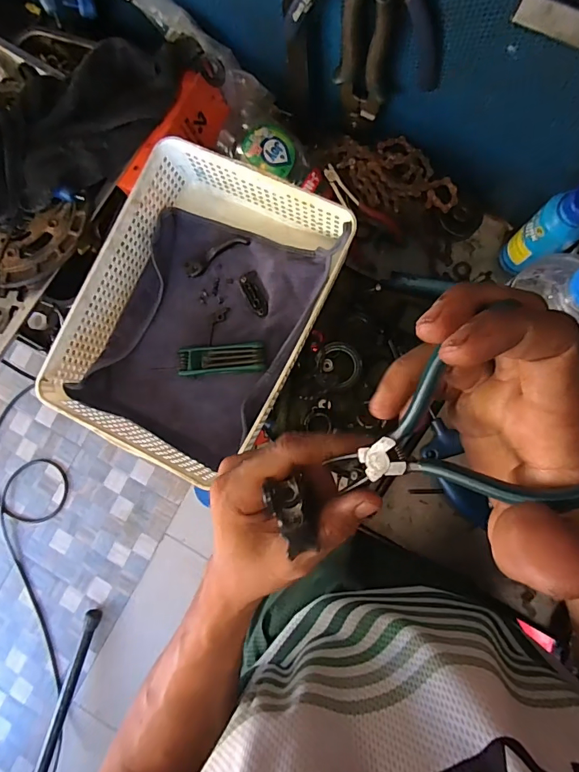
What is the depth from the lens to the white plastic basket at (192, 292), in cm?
50.6
